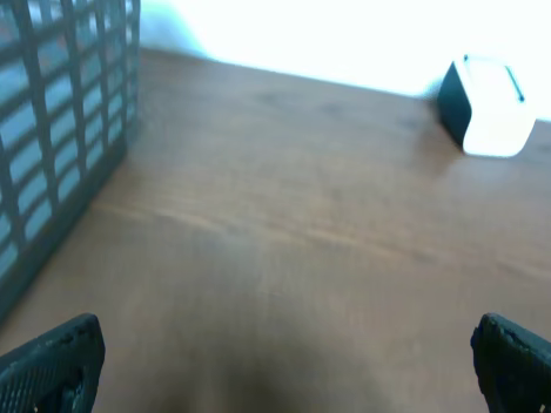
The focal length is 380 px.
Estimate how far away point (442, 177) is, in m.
0.43
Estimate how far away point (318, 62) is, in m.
0.58
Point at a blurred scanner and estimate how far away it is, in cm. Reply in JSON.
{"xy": [489, 106], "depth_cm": 45.0}
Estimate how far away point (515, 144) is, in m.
0.48
